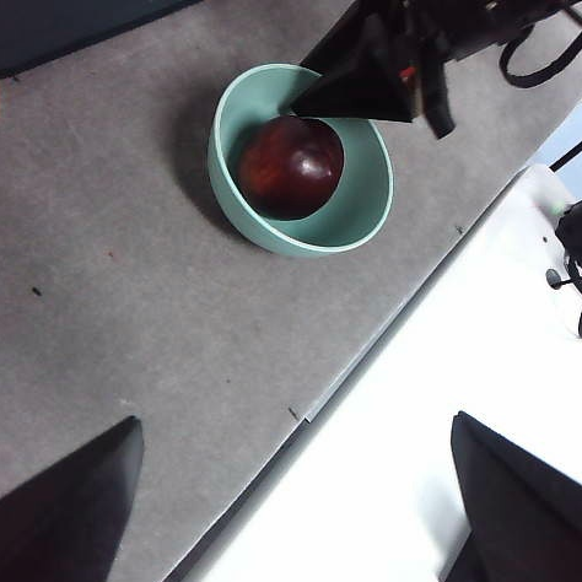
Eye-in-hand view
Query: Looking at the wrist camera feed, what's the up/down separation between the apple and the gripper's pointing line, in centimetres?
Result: 2.9 cm up in the tool frame.
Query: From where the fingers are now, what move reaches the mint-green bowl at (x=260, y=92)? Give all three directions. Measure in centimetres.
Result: That's 2.5 cm left, 6.8 cm up and 26.5 cm forward.
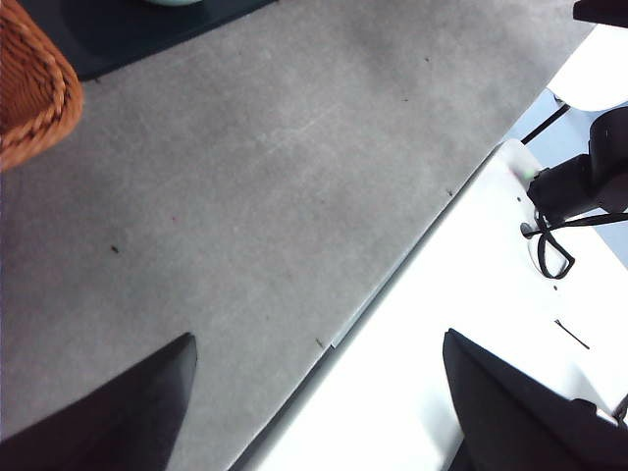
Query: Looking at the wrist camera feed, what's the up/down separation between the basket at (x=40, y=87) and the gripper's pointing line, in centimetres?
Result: 6.1 cm up in the tool frame.
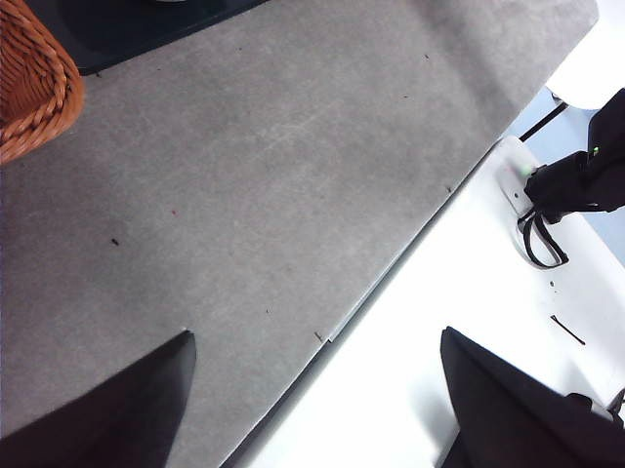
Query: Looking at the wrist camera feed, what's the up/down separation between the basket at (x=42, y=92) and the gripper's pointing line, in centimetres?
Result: 5.9 cm up in the tool frame.
